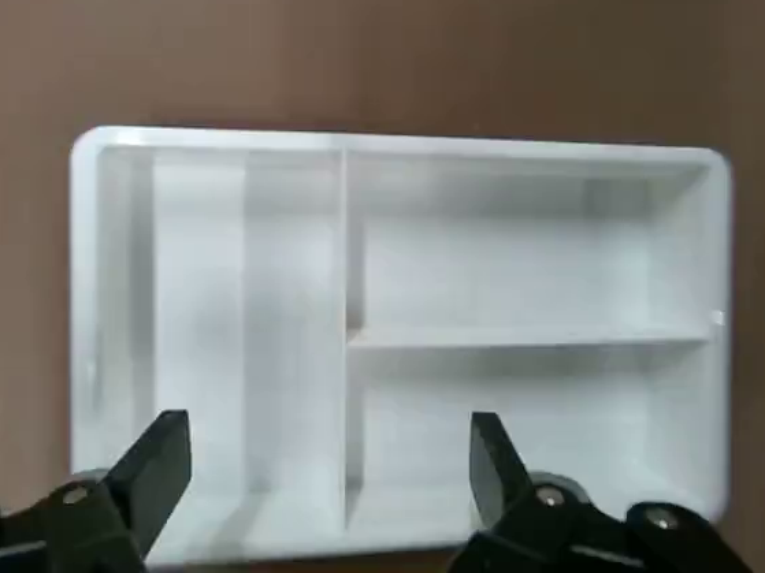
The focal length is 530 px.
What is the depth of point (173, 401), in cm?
20.5
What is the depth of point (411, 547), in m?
0.190
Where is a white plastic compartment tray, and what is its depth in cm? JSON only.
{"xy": [333, 293], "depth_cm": 21.4}
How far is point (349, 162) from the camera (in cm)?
20.2
